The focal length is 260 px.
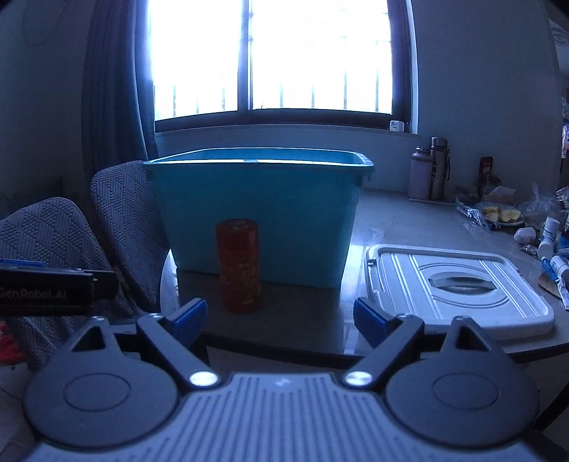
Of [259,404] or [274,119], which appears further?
[274,119]

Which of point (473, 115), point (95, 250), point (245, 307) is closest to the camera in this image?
point (245, 307)

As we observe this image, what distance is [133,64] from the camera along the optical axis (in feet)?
2.842

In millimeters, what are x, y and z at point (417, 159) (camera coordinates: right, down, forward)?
(491, -290, 837)

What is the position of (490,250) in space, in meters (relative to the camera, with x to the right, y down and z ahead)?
(0.503, 0.024, 0.491)

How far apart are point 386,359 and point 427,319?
0.895ft

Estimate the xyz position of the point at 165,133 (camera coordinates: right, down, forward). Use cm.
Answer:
(-55.2, -50.4, 110.0)

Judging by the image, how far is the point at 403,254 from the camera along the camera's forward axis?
17.75 inches

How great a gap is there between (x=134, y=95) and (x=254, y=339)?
1187mm

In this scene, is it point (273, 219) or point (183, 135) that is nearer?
point (273, 219)

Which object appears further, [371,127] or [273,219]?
[371,127]

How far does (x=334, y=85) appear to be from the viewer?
105.6 cm

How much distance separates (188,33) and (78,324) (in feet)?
4.631

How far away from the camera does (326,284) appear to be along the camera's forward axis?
14.42 inches

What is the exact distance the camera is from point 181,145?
3.647 ft

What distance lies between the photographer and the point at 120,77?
86.6 cm

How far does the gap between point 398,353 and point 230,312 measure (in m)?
0.286

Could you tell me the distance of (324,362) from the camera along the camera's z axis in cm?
26.5

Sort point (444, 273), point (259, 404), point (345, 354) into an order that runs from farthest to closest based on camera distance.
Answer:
point (444, 273), point (345, 354), point (259, 404)

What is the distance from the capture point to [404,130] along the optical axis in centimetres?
96.3

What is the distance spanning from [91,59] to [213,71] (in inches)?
25.74

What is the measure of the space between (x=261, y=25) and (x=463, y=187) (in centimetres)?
117.9

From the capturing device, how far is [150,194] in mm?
964
